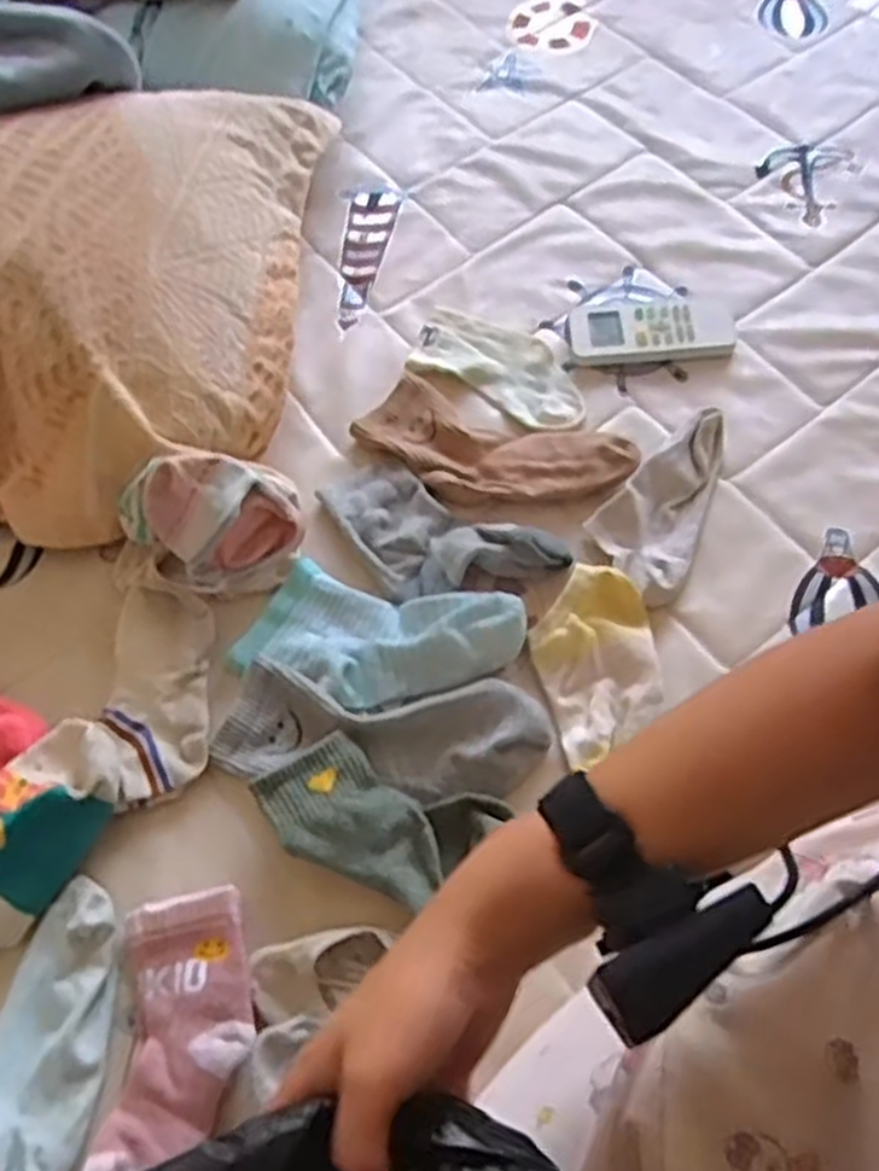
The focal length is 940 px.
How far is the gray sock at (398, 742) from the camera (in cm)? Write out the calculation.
Edges: (223, 722), (549, 751)
Real size ≈ 21.0 cm
Apparent size = √((549 - 223)² + (751 - 722)²) = 327 px
Distance from the camera = focal length × real size / apparent size = 940 × 21.0 / 327 = 60.4 cm
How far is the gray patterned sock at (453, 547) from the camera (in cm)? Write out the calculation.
Edges: (343, 475), (556, 572)
Real size ≈ 16.6 cm
Apparent size = √((556 - 343)² + (572 - 475)²) = 234 px
Distance from the camera = focal length × real size / apparent size = 940 × 16.6 / 234 = 66.7 cm
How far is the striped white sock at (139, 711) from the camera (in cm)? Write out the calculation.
Edges: (163, 591), (4, 819)
Real size ≈ 18.3 cm
Apparent size = √((163 - 4)² + (819 - 591)²) = 278 px
Distance from the camera = focal length × real size / apparent size = 940 × 18.3 / 278 = 61.9 cm
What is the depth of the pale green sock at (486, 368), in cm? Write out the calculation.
Edges: (420, 330), (585, 416)
Real size ≈ 15.1 cm
Apparent size = √((585 - 420)² + (416 - 330)²) = 186 px
Distance from the camera = focal length × real size / apparent size = 940 × 15.1 / 186 = 76.3 cm
